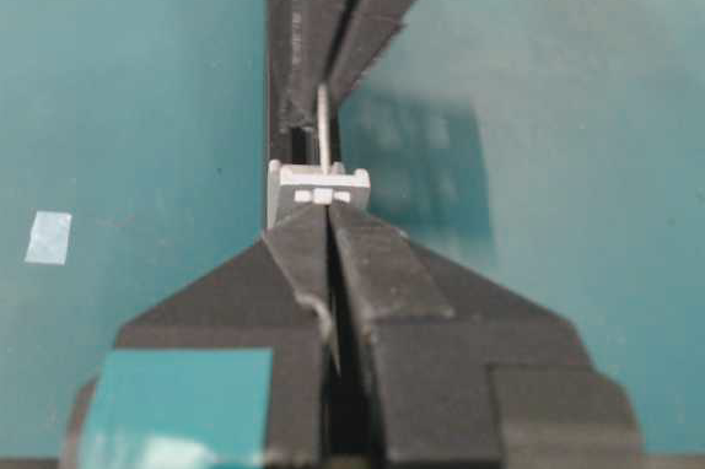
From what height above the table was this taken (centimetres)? About 18.9 centimeters.
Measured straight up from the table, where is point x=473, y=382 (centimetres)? About 13.2 centimeters.
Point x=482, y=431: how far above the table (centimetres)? About 13.4 centimeters.
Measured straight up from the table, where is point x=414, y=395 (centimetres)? About 13.2 centimeters.
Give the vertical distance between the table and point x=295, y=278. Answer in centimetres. About 11.8 centimeters.
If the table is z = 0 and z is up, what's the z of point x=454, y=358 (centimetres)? About 13.1 centimeters.
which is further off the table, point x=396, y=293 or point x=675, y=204 Point x=396, y=293.
